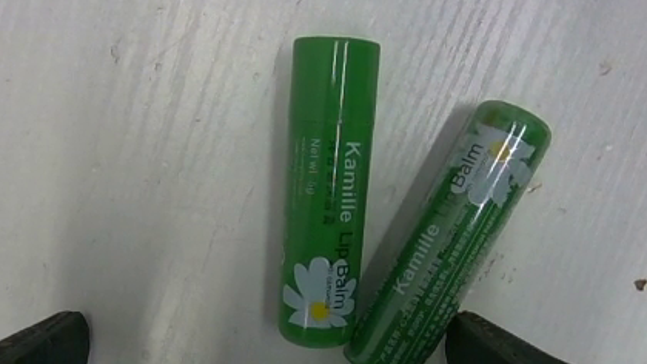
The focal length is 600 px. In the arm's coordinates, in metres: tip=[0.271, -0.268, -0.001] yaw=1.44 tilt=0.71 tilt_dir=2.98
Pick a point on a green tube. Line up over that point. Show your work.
Green tube: at (504, 141)
Going straight down, the gripper lands at: (263, 325)
Error right in the picture ≈ 0.053 m
Error up in the picture ≈ 0.044 m
Picture right, in the arm's axes = (cos(yaw), sin(yaw)) = (cos(1.44), sin(1.44)) = (0.130, 0.991)
Picture up, in the arm's axes = (-sin(yaw), cos(yaw)) = (-0.991, 0.130)
Move = error right * picture right + error up * picture up = 0.053 * (0.130, 0.991) + 0.044 * (-0.991, 0.130) = (-0.037, 0.058) m
Goal = tip + move = (0.271, -0.268) + (-0.037, 0.058) = (0.234, -0.210) m
Length of the move = sqrt((-0.037)^2 + 0.058^2) = 0.069 m
Lined up before moving (within 0.02 m)? 0.069 >= 0.02, so no
